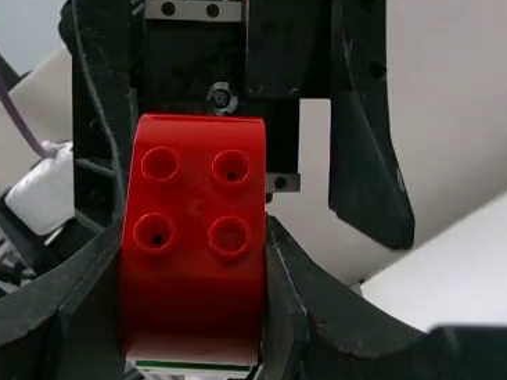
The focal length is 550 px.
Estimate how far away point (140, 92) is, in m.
0.25
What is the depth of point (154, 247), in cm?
11.7
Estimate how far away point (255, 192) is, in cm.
12.5
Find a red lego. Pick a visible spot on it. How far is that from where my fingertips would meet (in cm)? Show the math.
Where the fingertips would meet: at (195, 227), depth: about 14.9 cm
Red lego: at (191, 278), depth: about 11.4 cm
Ahead = object depth - fingertip depth = 11.4 - 14.9 = -3.5 cm
Right of the fingertips: about 0.1 cm
Down from the fingertips: about 0.6 cm
Distance = sqrt(ahead^2 + right^2 + down^2) = sqrt((-3.5)^2 + 0.1^2 + 0.6^2) = 3.6 cm
